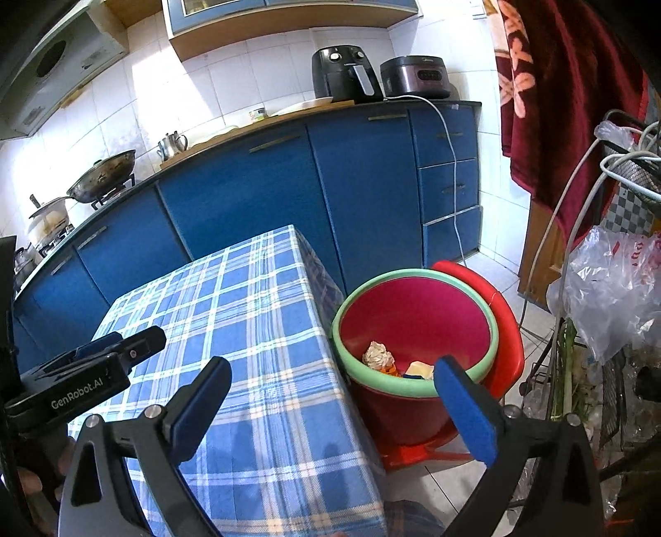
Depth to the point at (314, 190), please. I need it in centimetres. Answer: 74.1 centimetres from the camera.
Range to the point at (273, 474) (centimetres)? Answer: Maybe 16.4 centimetres.
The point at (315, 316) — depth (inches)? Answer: Depth: 12.0 inches.
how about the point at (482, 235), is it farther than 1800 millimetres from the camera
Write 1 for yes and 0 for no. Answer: 0
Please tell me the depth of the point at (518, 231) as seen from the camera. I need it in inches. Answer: 35.3 inches from the camera.
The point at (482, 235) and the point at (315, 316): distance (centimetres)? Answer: I'd say 117.7 centimetres.
